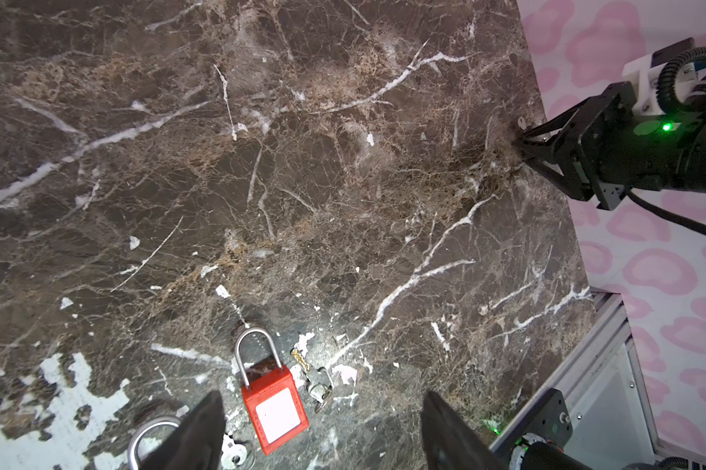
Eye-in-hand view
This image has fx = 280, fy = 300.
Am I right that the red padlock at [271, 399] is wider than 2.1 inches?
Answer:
No
